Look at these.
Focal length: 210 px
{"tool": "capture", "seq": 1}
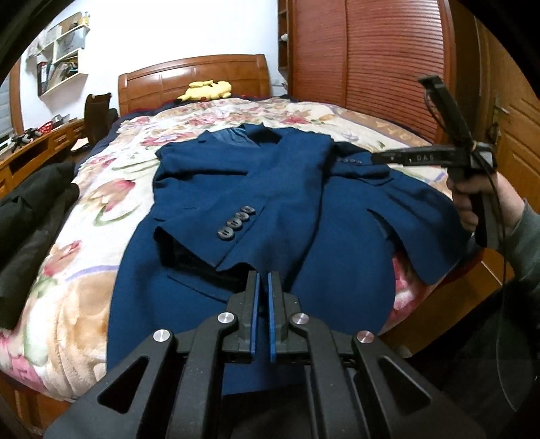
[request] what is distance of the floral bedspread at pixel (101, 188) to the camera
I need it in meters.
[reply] 0.341
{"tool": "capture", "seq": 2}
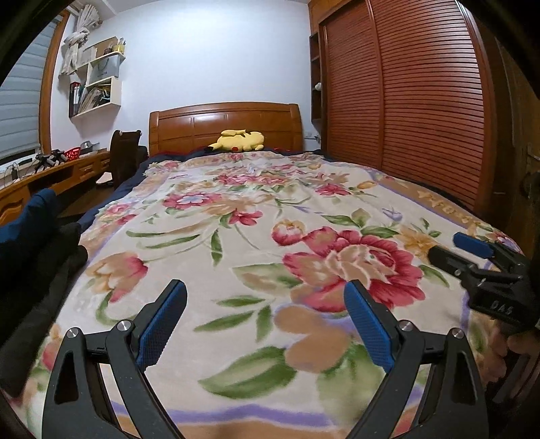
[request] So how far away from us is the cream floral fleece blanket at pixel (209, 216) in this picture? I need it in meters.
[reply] 0.508
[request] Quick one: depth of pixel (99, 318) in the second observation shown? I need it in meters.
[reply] 0.196
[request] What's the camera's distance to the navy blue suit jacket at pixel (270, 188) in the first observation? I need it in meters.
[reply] 0.224
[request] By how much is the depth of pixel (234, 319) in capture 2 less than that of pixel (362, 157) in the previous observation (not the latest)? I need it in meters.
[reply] 0.139
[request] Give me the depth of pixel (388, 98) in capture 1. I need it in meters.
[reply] 0.701
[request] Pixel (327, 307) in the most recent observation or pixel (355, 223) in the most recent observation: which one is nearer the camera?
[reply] pixel (327, 307) in the most recent observation
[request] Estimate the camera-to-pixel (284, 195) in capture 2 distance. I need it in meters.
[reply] 0.656
